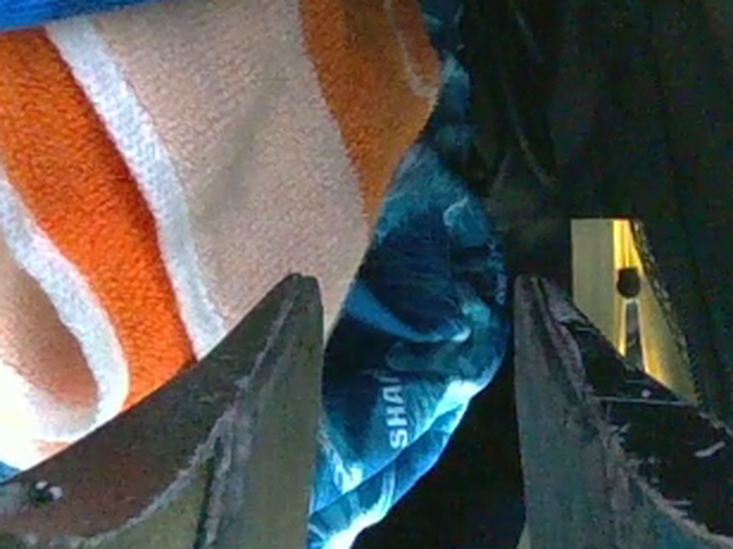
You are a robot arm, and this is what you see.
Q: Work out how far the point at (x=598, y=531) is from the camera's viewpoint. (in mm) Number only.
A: 83
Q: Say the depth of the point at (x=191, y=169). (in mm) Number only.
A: 146
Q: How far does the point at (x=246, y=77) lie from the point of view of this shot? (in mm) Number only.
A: 158
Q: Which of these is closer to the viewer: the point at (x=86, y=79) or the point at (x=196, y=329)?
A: point at (x=86, y=79)
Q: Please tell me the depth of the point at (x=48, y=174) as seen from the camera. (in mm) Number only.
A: 133
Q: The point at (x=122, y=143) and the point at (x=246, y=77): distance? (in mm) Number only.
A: 28
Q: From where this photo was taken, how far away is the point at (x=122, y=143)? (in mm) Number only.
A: 137
